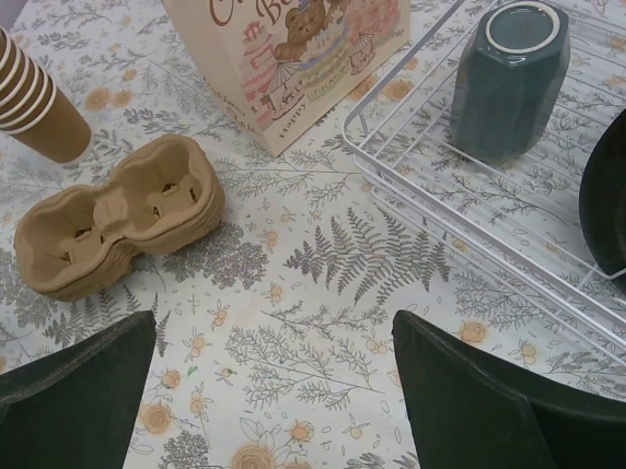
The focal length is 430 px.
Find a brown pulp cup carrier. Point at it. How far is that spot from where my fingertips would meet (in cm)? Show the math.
Where the fingertips would meet: at (272, 322), depth ≈ 14.9 cm
Brown pulp cup carrier: at (117, 224), depth ≈ 41.6 cm
Forward = object depth − fingertip depth = 41.6 − 14.9 = 26.7 cm
Right of the fingertips ≈ -15.2 cm
Down from the fingertips ≈ -6.0 cm
Straight-line distance = √(forward² + right² + down²) = √(26.7² + (-15.2)² + (-6.0)²) = 31.3 cm
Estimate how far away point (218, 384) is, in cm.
41.4
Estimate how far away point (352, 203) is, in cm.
44.0
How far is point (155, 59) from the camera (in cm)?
58.2
